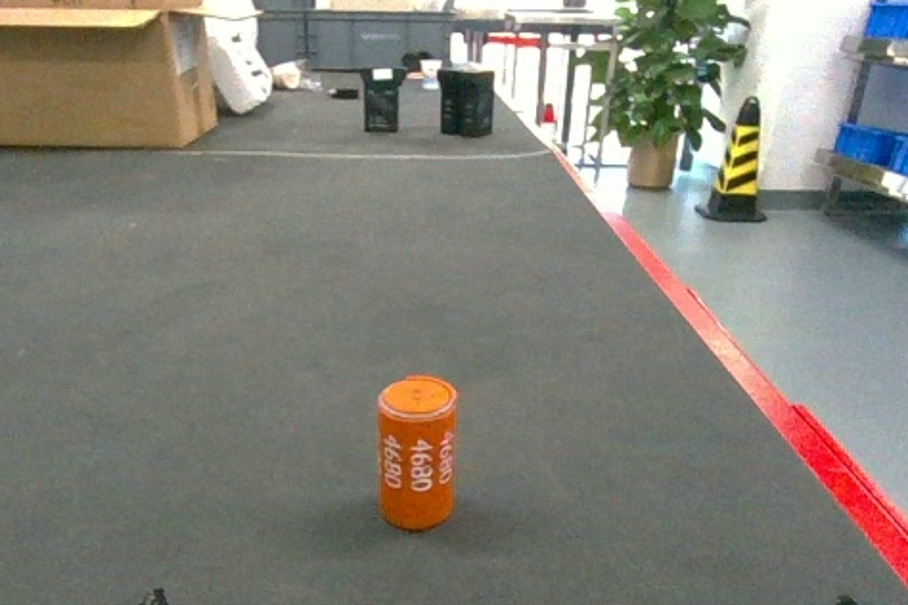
Right or left: which way to slide the gripper toward the orange cap? left
how far do I still have to push forward to be even with the orange cap
Use cm. 27.9
